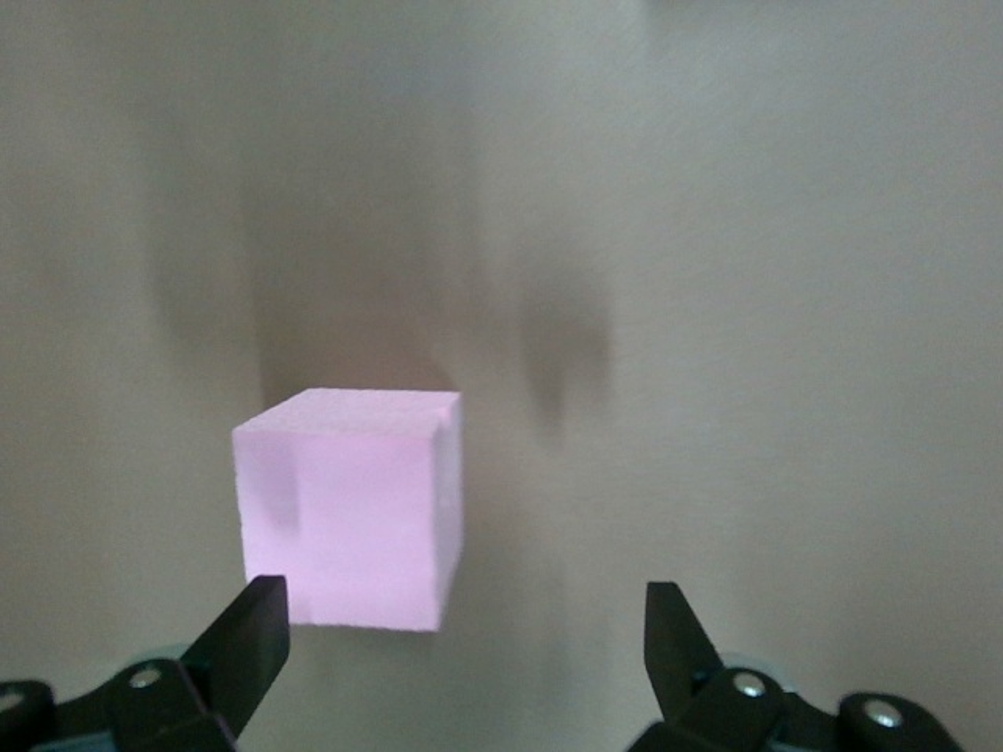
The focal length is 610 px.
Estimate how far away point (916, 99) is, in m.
0.200
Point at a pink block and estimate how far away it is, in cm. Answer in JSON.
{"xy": [347, 470], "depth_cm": 16.5}
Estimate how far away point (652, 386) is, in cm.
22.2
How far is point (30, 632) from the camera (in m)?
0.256
